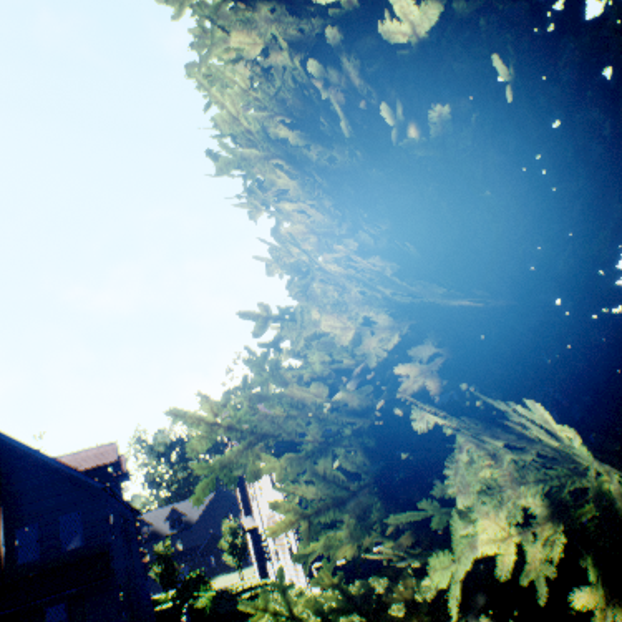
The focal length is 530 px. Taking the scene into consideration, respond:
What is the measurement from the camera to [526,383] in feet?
13.2

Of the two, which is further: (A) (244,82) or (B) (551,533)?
(A) (244,82)

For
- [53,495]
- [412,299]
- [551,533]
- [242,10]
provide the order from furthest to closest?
1. [53,495]
2. [242,10]
3. [412,299]
4. [551,533]

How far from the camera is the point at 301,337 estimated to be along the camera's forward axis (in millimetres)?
3615

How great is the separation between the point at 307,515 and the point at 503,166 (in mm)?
2870

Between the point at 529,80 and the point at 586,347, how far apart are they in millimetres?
1810

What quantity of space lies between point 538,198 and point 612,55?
3.64 ft

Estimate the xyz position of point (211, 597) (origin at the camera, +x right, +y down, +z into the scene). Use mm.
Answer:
(-3865, 10705, 21457)

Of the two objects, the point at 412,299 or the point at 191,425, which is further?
the point at 191,425

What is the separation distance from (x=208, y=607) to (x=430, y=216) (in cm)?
2142

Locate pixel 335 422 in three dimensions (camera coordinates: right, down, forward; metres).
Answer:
(0.17, 0.77, 3.95)

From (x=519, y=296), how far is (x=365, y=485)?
1.68m

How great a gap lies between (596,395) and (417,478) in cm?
150

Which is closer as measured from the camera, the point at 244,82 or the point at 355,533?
the point at 355,533

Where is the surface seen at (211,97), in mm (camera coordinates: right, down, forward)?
(-680, -1467, 3425)

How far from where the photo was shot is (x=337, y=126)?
4.12 meters

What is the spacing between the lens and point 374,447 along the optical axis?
4073 mm

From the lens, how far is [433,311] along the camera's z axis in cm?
361

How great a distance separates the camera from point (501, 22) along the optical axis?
397 centimetres

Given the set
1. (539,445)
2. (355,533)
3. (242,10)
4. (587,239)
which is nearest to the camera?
(539,445)

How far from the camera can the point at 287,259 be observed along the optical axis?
3639 millimetres

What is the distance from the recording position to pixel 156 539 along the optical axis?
3260 inches

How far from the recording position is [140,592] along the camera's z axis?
32.2m
